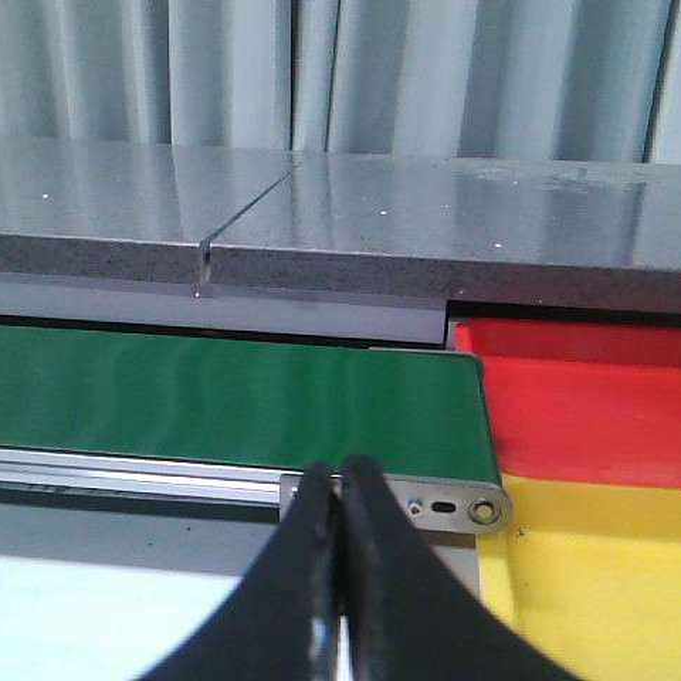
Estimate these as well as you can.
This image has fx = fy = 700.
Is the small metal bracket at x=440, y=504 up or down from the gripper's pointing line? down
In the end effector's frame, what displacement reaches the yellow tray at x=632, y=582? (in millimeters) right by 154, down by 188, forward by 205
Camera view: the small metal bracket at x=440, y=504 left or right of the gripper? right
